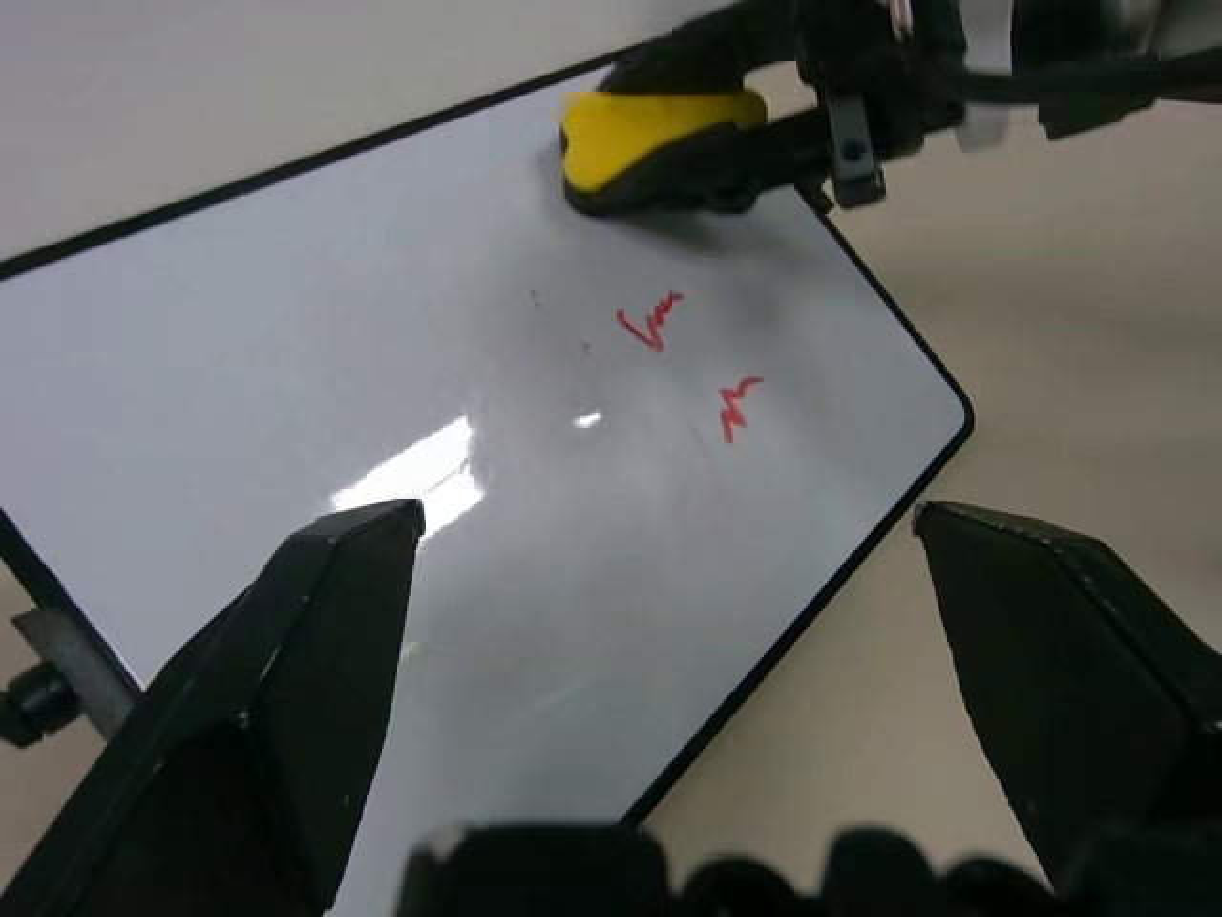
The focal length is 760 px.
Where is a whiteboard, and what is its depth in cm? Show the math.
Location: (384, 323)
Opposite edges: (262, 180), (710, 734)
Size in pixels = √((710 - 262)² + (734 - 180)²) = 712 px
Real size ≈ 19.5 cm
Depth = focal length × real size / size in pixels = 760 × 19.5 / 712 = 20.8 cm
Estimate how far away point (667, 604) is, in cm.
21.1
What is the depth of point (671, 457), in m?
0.229
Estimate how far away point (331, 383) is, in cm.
19.3
